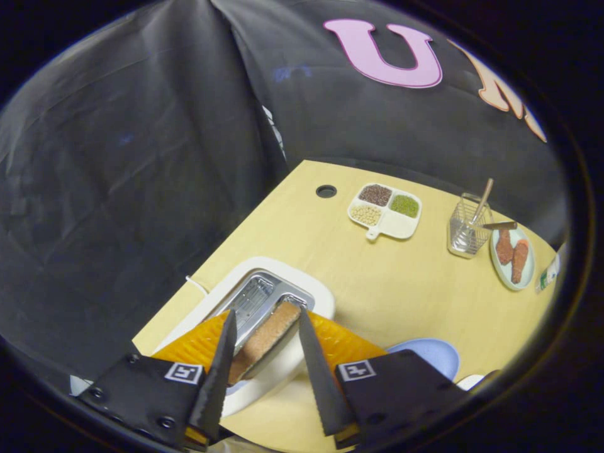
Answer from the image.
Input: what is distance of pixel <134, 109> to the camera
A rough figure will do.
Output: 30 cm.
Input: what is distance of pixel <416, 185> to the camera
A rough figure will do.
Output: 51 cm.
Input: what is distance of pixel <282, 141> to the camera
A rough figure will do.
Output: 68 cm.
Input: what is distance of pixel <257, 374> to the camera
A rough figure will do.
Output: 12 cm.
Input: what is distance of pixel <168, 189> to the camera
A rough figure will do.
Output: 48 cm.
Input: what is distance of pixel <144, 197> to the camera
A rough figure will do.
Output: 43 cm.
